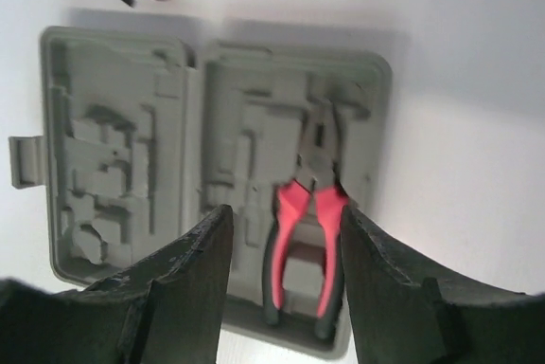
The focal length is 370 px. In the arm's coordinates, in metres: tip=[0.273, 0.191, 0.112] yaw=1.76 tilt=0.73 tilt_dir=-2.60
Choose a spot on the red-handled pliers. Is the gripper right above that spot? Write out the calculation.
Red-handled pliers: at (316, 178)
Going straight down, the gripper lands at: (326, 169)
Offset right in the image ≈ -0.006 m
Offset up in the image ≈ -0.006 m
Image right, in the arm's axes = (cos(yaw), sin(yaw)) = (cos(1.76), sin(1.76)) = (-0.188, 0.982)
Image up, in the arm's axes = (-sin(yaw), cos(yaw)) = (-0.982, -0.188)
Move = offset right * image right + offset up * image up = -0.006 * (-0.188, 0.982) + (-0.006) * (-0.982, -0.188) = (0.007, -0.005) m
Target = tip + move = (0.273, 0.191) + (0.007, -0.005) = (0.280, 0.186) m
Length of the move = sqrt(0.007^2 + (-0.005)^2) = 0.009 m
Lined up (within 0.02 m)? 0.009 < 0.02, so yes
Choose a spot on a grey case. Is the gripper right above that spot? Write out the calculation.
Grey case: at (153, 140)
Going straight down, the gripper lands at: (326, 169)
Offset right in the image ≈ -0.132 m
Offset up in the image ≈ 0.011 m
Image right, in the arm's axes = (cos(yaw), sin(yaw)) = (cos(1.76), sin(1.76)) = (-0.188, 0.982)
Image up, in the arm's axes = (-sin(yaw), cos(yaw)) = (-0.982, -0.188)
Move = offset right * image right + offset up * image up = -0.132 * (-0.188, 0.982) + 0.011 * (-0.982, -0.188) = (0.014, -0.132) m
Target = tip + move = (0.273, 0.191) + (0.014, -0.132) = (0.287, 0.059) m
Length of the move = sqrt(0.014^2 + (-0.132)^2) = 0.133 m
Lined up (within 0.02 m)? 0.133 >= 0.02, so no
